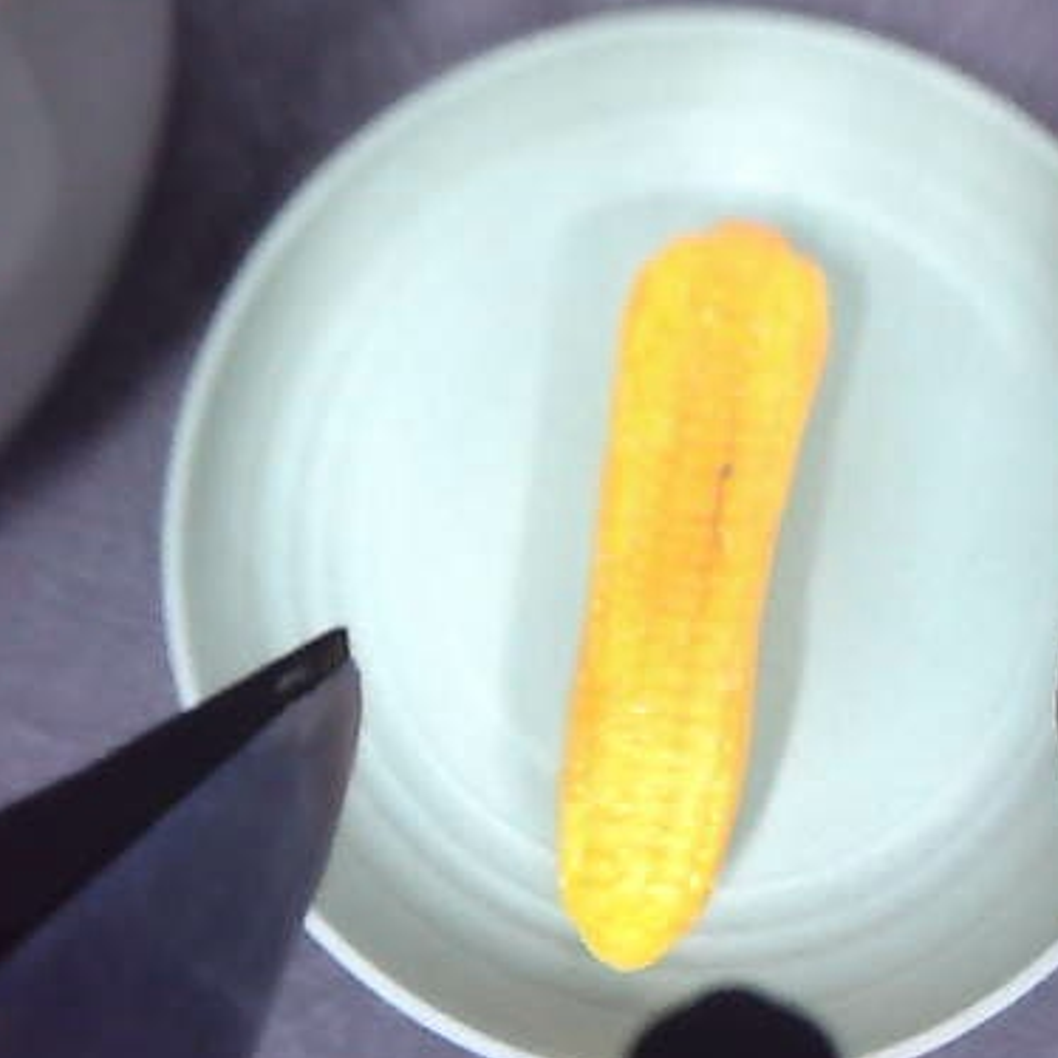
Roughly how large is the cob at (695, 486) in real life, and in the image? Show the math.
True span ≈ 13.5 cm
Edges: (604, 963), (746, 222)
Apparent span = sqrt((746 - 604)^2 + (963 - 222)^2) = 754 px
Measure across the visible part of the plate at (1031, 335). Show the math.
True span ≈ 20.1 cm
Edges: (453, 72), (970, 1027)
Apparent span = sqrt((970 - 453)^2 + (1027 - 72)^2) = 1086 px
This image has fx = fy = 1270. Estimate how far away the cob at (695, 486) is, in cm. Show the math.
Distance from the camera = focal length * true span / apparent span = 1270 * 13.5 / 754 = 22.7 cm
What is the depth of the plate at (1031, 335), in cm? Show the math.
Distance from the camera = focal length * true span / apparent span = 1270 * 20.1 / 1086 = 23.5 cm
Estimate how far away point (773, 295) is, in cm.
23.1
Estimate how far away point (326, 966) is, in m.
0.248
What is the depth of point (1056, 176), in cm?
25.0
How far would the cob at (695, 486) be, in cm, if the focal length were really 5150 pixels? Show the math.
Distance from the camera = focal length * true span / apparent span = 5150 * 13.5 / 754 = 92.2 cm
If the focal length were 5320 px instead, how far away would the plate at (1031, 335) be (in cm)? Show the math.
Distance from the camera = focal length * true span / apparent span = 5320 * 20.1 / 1086 = 98.5 cm
